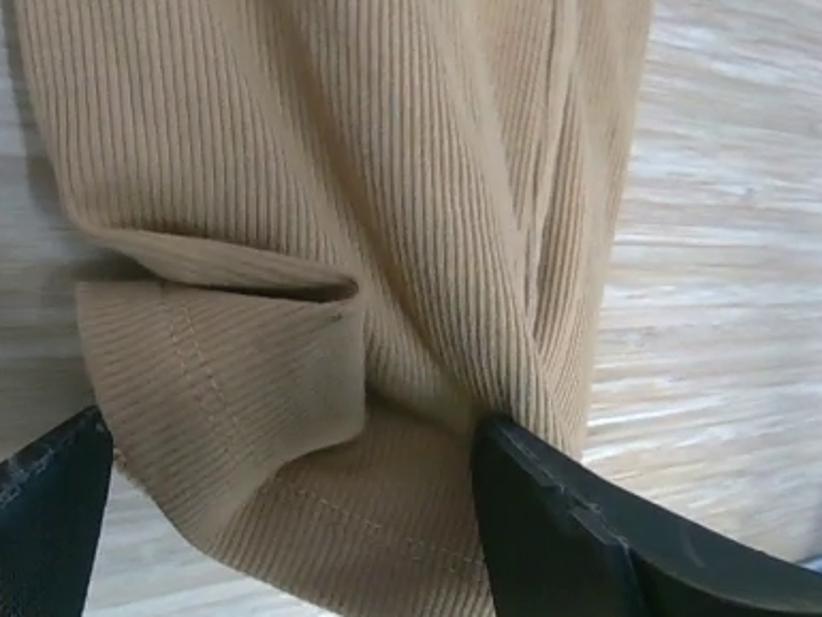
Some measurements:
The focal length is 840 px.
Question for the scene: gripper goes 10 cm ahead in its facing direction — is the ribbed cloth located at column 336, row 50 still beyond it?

Nope.

